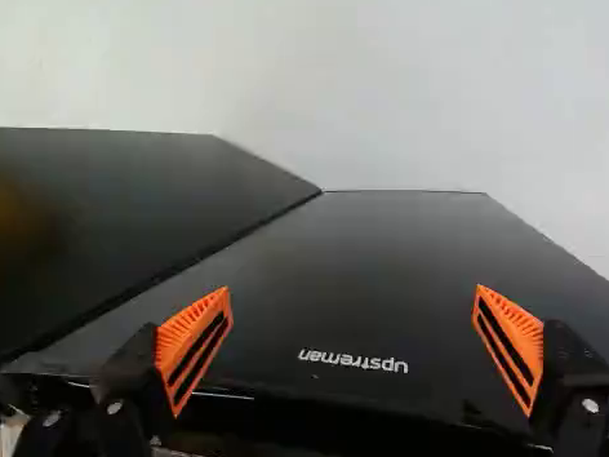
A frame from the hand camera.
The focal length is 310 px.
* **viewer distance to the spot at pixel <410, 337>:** 203 millimeters
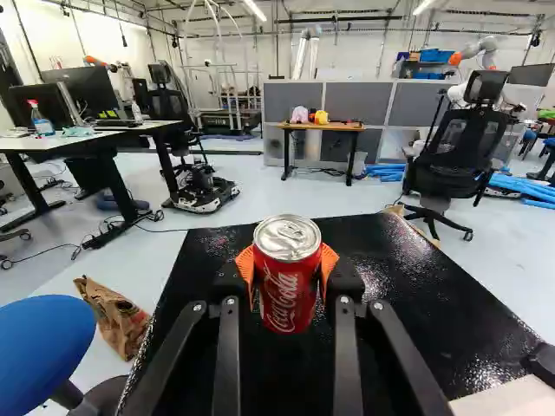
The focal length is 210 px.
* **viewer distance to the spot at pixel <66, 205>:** 2256 millimeters
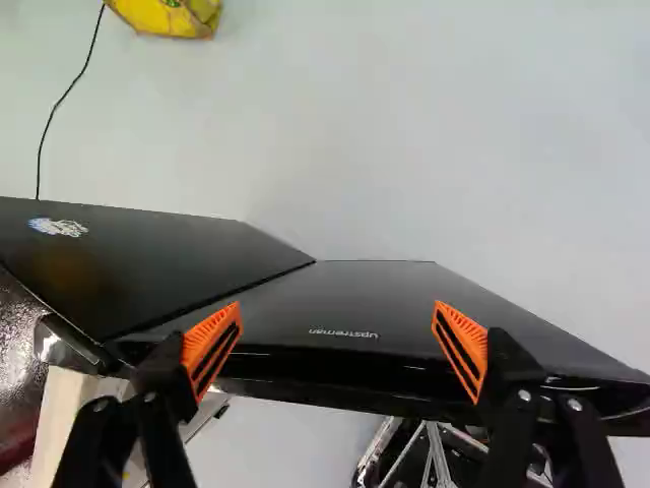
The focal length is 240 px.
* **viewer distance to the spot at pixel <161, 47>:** 1100 millimeters
